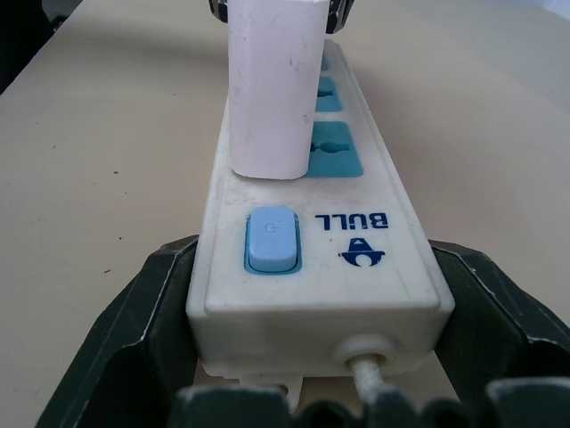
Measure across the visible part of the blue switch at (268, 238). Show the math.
Real size ~ 1.1 cm
Edge pixels: (245, 238), (297, 240)
Size in the image = sqrt((297 - 245)**2 + (240 - 238)**2) = 52 px
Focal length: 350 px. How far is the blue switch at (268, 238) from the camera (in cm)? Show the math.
Distance = focal length * real size / size in the image = 350 * 1.1 / 52 = 7.4 cm
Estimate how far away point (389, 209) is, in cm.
8.9
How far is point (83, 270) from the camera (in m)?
0.111
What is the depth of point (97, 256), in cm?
11.6
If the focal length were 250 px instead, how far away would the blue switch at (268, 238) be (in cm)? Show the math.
Distance = focal length * real size / size in the image = 250 * 1.1 / 52 = 5.3 cm
